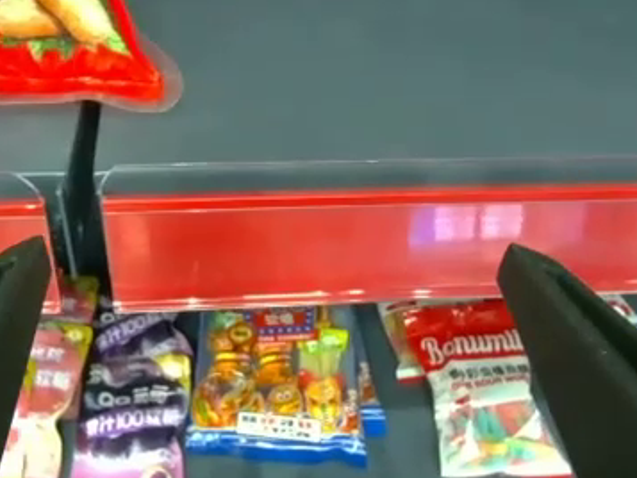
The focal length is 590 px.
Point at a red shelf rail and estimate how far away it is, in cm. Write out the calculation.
Pixel: (277, 248)
Endpoints: (453, 187), (456, 294)
Span in the image = sqrt((456 - 453)^2 + (294 - 187)^2) = 107 px
True span: about 3.8 cm
Depth = focal length * true span / span in the image = 590 * 3.8 / 107 = 21.0 cm
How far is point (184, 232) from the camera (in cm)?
18.7
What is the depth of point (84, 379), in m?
0.582
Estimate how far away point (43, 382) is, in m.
0.555
